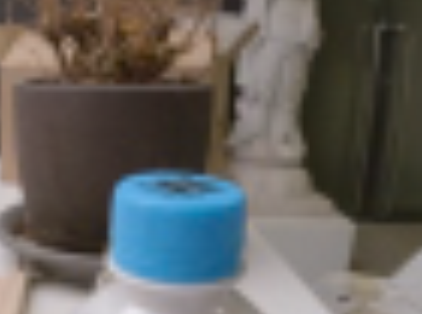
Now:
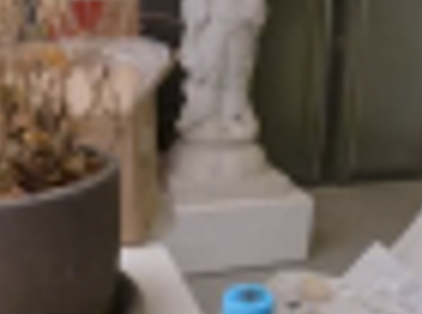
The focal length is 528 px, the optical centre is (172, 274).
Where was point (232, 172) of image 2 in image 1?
[278, 190]
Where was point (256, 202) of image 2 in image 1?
[300, 221]
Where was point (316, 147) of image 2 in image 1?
[358, 181]
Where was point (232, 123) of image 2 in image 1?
[280, 144]
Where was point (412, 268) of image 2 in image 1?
out of view
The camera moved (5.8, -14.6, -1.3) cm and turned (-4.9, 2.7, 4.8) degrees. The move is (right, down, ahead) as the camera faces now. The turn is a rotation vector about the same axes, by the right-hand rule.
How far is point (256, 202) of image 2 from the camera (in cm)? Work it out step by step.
In image 1: (300, 221)
Lens distortion: small
With the camera's turn undone = (300, 221) rotated by (4.9, -2.7, -4.8) degrees = (269, 166)
Shift in y = 166 - 202 = -36 px
Pixels from centre = 166 - 274 = -108 px
Depth = (focal length * move down - pixels from centre * move ahead) / shift = (528 * (-14.6) - (-108) * (-1.3)) / (-36) = (-7708.8 - 140.4) / (-36) = -7849.2 / (-36) = 218.0 cm
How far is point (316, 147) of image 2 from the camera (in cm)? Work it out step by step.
In image 1: (358, 181)
Lens distortion: too large to triangulate
Depth ~ 322.9 cm
